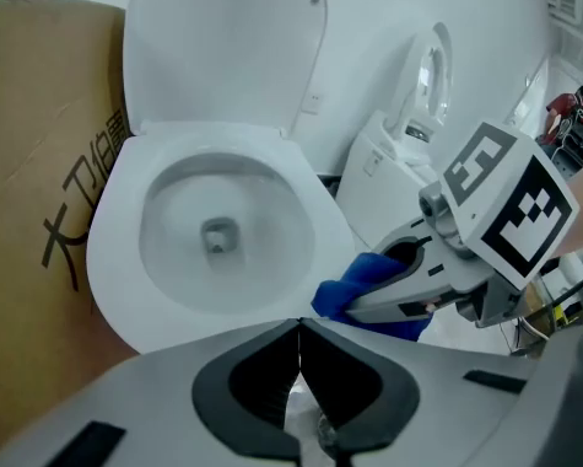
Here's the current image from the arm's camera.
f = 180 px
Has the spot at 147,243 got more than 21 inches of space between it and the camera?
no

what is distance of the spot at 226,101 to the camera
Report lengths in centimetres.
It's 31.5 centimetres away.

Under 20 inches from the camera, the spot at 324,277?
yes

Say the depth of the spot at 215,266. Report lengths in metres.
About 0.428 metres.

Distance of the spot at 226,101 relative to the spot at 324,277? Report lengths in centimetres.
About 37.6 centimetres, straight-line.

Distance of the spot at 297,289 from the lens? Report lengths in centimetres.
22.6 centimetres from the camera.

